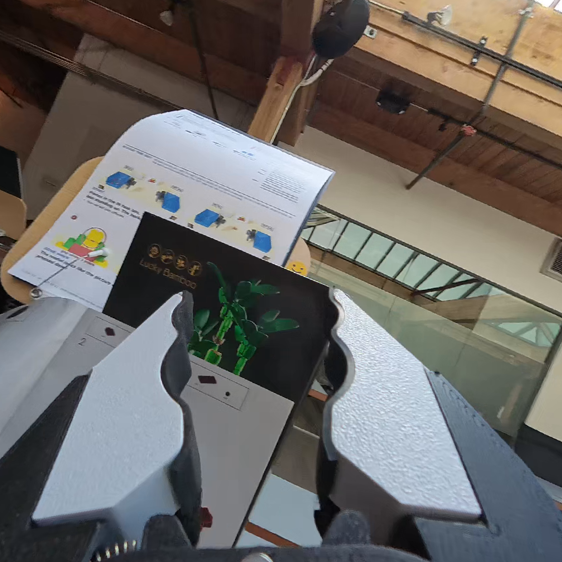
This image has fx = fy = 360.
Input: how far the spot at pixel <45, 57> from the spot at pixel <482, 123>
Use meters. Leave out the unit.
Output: 4.99
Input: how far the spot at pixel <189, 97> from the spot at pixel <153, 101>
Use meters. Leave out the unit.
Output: 0.50
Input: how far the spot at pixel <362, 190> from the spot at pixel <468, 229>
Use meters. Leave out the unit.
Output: 1.26
